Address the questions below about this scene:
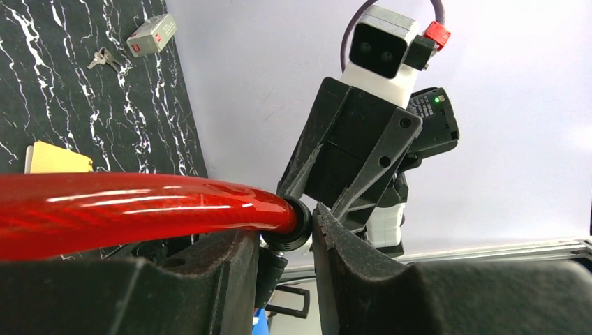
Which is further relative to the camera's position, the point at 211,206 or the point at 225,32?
the point at 225,32

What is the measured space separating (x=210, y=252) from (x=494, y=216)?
2.903ft

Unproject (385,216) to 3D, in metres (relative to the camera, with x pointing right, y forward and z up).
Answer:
(0.144, 0.456, -0.069)

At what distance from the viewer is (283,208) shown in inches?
4.30

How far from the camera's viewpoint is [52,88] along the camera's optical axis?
15.14 inches

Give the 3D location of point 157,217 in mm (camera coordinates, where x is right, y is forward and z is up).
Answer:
(-29, 66, -10)

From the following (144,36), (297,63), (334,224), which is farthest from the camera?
(297,63)

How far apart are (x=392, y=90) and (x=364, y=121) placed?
0.03 m

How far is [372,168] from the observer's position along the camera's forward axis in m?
0.22

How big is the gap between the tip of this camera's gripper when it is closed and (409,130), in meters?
0.12

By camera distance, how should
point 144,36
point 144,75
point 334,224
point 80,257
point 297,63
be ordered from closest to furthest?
point 334,224 < point 80,257 < point 144,36 < point 144,75 < point 297,63

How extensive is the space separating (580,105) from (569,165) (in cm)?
14.1

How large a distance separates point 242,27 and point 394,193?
591 millimetres

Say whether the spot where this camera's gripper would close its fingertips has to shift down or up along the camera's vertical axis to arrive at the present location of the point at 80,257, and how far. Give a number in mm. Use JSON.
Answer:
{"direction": "down", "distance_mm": 95}

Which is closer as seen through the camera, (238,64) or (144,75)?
(144,75)

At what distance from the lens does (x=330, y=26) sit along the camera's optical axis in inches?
28.19

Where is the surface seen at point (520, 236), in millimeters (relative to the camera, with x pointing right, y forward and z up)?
(599, 776, -173)

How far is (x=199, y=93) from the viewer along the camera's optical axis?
0.79 metres

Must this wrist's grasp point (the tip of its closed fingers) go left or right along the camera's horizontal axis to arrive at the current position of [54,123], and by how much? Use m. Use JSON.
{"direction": "left", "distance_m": 0.300}

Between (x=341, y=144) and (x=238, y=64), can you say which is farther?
(x=238, y=64)

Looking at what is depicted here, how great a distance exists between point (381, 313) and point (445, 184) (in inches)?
32.02

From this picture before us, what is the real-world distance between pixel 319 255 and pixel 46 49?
47.3cm

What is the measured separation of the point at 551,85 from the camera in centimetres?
66.8

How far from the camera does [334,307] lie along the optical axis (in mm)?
65

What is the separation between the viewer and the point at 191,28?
29.72 inches

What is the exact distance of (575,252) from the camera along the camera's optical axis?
745mm

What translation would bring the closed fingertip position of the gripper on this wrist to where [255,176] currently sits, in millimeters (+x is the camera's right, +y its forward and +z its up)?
(-93, 680, 2)
